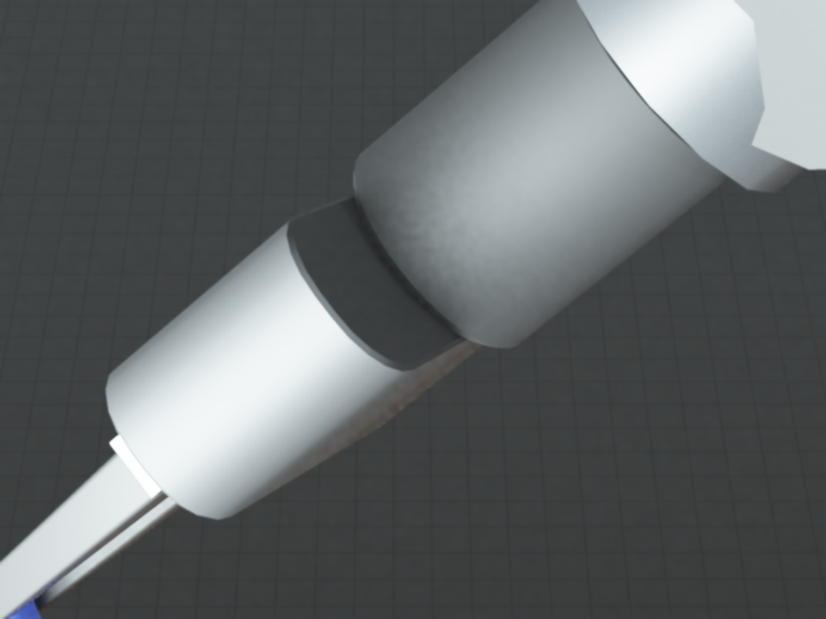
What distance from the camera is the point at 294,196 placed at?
3.043 metres

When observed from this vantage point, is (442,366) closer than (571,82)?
No

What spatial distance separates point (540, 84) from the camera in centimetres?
58.9

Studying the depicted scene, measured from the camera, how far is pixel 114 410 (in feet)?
1.960

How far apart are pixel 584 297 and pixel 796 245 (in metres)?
0.255

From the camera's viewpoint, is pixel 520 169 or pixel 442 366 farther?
pixel 442 366

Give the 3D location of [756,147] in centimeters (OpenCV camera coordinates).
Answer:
(7.3, -3.4, 57.8)

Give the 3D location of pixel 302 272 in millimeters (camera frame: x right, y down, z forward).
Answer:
(-23, -8, 575)

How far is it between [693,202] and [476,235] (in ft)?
0.161

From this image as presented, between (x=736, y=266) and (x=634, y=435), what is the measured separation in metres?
0.309

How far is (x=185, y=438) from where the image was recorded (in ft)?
1.935

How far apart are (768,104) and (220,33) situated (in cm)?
277.7

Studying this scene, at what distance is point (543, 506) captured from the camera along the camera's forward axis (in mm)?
2635

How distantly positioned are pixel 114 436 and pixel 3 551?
0.192 metres

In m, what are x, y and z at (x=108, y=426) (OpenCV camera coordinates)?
(-0.305, 0.118, 2.727)

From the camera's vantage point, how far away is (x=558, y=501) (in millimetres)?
2641

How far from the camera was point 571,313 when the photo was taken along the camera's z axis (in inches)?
113.26

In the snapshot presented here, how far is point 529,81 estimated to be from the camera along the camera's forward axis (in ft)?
1.939

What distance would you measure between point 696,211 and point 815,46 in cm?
248.1

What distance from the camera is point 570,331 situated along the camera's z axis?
2852 mm
